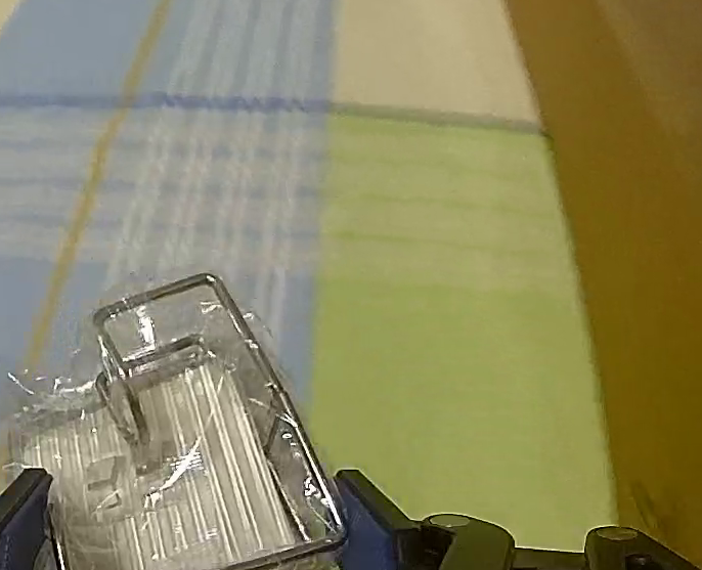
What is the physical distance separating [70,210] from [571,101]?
164 millimetres

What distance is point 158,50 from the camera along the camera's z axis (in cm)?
28.5

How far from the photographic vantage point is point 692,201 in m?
0.151

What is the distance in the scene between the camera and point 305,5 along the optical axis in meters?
0.314

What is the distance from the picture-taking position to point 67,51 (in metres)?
0.282

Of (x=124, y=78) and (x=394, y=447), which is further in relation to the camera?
(x=124, y=78)

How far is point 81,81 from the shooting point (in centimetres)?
27.0

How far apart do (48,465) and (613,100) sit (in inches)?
6.60

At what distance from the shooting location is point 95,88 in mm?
268

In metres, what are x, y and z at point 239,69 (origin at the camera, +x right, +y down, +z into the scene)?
(-0.040, -0.082, 0.281)

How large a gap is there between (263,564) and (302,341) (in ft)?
0.283

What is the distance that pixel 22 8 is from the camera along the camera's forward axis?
302 millimetres

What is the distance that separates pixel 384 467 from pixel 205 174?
0.113 m

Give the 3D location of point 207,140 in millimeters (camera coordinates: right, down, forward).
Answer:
(-48, -49, 253)

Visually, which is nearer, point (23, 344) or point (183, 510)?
point (183, 510)

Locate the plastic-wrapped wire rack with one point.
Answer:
(185, 466)

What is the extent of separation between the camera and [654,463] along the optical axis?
16.2 centimetres

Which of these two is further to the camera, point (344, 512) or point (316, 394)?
point (316, 394)
